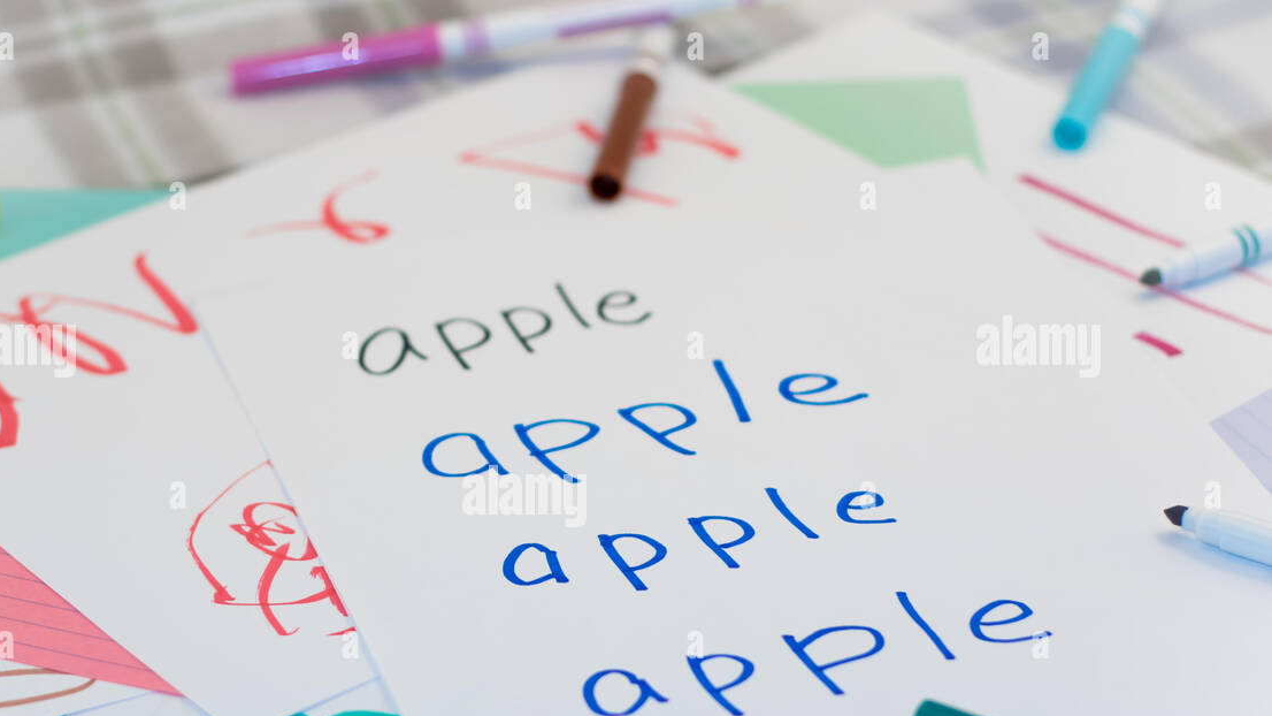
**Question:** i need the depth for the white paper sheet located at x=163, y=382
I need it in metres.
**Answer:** Close to 0.593 metres.

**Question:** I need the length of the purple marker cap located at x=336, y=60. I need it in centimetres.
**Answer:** It's about 7.1 centimetres long.

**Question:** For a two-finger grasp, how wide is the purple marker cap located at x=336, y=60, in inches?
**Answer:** 0.5 inches

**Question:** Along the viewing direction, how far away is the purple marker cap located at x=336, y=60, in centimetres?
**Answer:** The depth is 71.5 centimetres.

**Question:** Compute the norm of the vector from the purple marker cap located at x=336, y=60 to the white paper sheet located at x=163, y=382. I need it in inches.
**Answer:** roughly 6.8 inches

